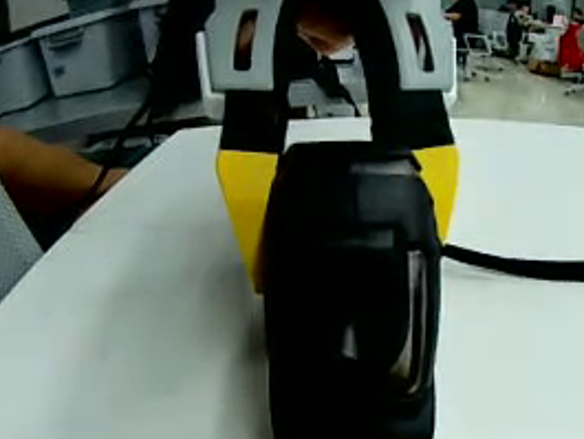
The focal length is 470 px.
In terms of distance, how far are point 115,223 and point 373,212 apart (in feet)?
0.79

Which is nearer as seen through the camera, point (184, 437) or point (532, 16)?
point (184, 437)

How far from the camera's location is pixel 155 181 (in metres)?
0.37

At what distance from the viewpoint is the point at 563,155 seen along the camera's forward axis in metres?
0.38

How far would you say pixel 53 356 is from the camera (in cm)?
18.7

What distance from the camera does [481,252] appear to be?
9.26 inches

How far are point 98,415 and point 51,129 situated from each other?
1.17m

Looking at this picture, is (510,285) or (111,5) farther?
(111,5)

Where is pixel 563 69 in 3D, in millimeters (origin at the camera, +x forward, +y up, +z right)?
(4256, 1719, 2848)

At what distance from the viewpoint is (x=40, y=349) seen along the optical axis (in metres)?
0.19

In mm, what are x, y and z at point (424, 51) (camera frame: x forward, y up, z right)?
(159, 63, 47)

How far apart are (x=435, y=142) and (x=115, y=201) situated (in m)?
0.26

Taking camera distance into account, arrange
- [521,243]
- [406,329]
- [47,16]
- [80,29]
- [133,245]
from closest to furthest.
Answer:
[406,329] < [521,243] < [133,245] < [80,29] < [47,16]

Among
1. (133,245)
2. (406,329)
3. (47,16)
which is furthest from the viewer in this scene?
(47,16)

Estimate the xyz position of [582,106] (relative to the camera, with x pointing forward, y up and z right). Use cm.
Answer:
(360.7, 111.7, 261.7)

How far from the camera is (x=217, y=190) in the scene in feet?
1.12

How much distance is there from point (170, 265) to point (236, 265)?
3.8 centimetres

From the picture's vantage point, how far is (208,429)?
0.15 m

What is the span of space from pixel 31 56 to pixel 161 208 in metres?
1.40

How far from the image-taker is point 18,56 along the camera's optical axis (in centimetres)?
129.7

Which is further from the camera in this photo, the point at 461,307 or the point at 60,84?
the point at 60,84

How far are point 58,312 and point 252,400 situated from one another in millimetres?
125

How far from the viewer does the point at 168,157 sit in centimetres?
42.5
